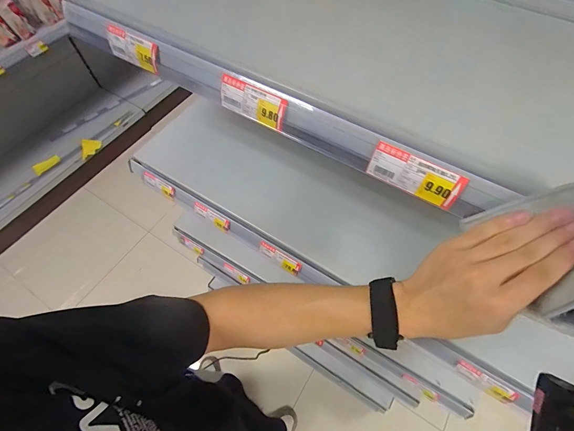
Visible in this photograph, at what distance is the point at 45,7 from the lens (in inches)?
53.61

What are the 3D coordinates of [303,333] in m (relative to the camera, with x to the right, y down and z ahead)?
(0.019, 0.134, 0.339)

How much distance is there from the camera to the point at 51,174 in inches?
75.99

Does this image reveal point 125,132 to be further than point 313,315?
Yes

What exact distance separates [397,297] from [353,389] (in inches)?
46.50

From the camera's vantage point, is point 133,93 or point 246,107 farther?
point 133,93

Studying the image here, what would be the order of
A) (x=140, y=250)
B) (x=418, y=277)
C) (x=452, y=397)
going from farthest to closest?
(x=140, y=250) → (x=452, y=397) → (x=418, y=277)

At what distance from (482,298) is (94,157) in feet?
7.672

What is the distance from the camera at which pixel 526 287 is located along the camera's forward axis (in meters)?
0.246

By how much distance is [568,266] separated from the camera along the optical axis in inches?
9.44

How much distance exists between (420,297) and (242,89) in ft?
0.981

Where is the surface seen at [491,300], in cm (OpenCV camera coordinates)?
(17.1, 7.1, 24.8)

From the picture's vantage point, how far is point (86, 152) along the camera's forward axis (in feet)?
6.434

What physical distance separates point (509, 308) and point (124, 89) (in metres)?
2.483

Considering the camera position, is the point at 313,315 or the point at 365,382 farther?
the point at 365,382

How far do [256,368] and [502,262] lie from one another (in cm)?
142.0

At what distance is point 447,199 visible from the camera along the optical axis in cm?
29.2

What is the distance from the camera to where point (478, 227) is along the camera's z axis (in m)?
0.280

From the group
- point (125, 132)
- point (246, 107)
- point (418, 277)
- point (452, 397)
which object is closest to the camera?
point (418, 277)

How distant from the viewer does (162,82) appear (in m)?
2.179

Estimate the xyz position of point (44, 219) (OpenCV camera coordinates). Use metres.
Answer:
(-1.588, 0.025, 1.945)

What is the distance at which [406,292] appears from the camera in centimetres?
30.7

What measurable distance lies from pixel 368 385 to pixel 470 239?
3.959 ft
